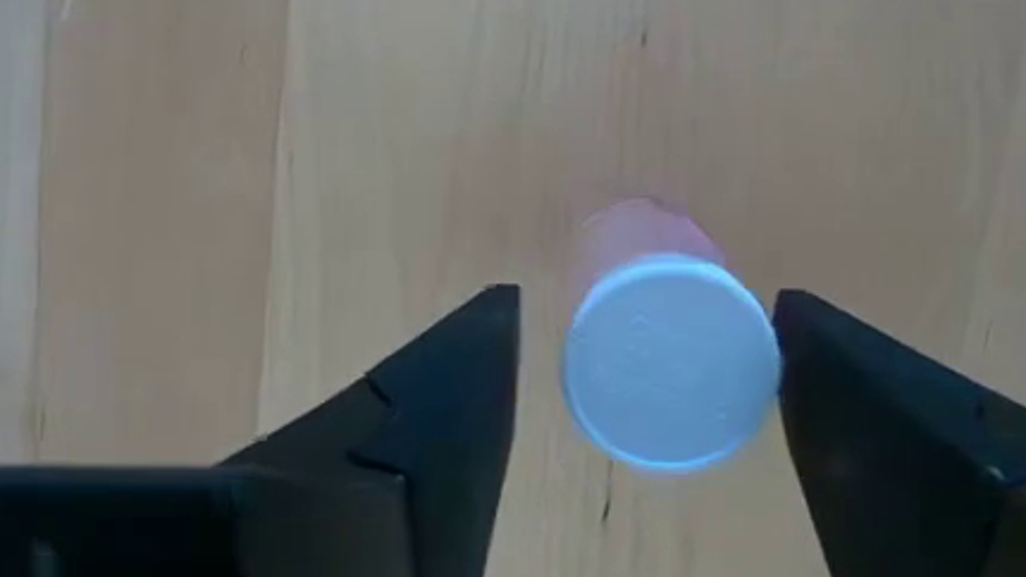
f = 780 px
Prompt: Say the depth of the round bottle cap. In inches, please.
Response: 3.7 inches.

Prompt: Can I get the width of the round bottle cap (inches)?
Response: 1.0 inches.

